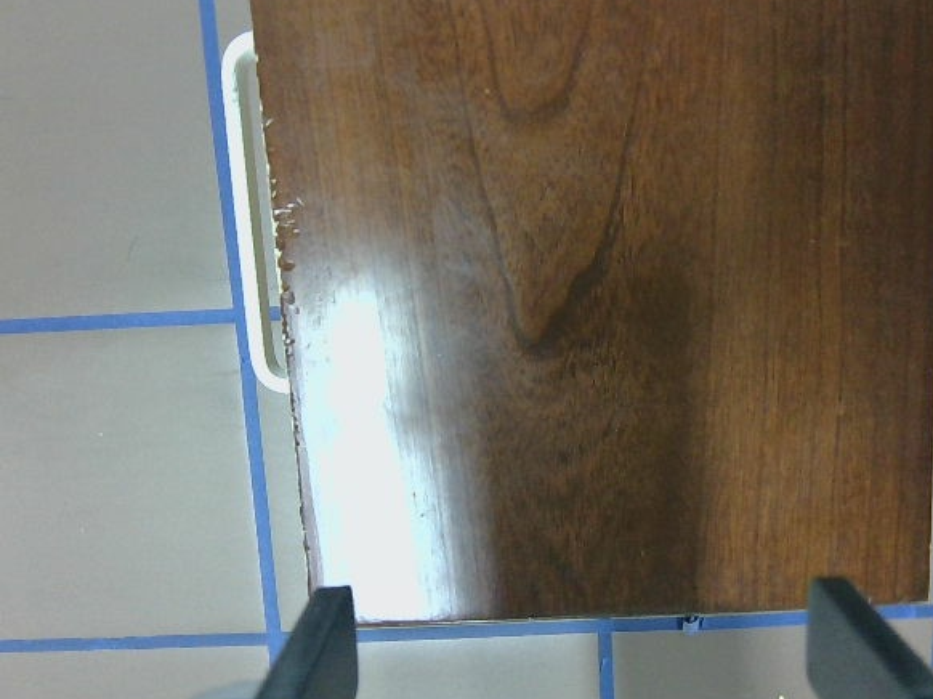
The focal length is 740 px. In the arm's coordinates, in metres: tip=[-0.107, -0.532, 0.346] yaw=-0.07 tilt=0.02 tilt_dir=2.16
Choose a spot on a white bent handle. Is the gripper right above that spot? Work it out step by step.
White bent handle: pixel (241, 56)
Spot straight below the gripper: (555, 439)
Offset right in the picture: about -0.138 m
Offset up in the picture: about 0.168 m
Picture right, in the arm's axes = (cos(yaw), sin(yaw)) = (cos(-0.07), sin(-0.07)) = (0.998, -0.070)
Picture up, in the arm's axes = (-sin(yaw), cos(yaw)) = (0.070, 0.998)
Move = offset right * picture right + offset up * picture up = -0.138 * (0.998, -0.070) + 0.168 * (0.070, 0.998) = (-0.126, 0.177) m
Target = tip + move = (-0.107, -0.532) + (-0.126, 0.177) = (-0.233, -0.355) m
Length of the move = sqrt((-0.126)^2 + 0.177^2) = 0.217 m
Lined up (within 0.02 m)? 0.217 >= 0.02, so no
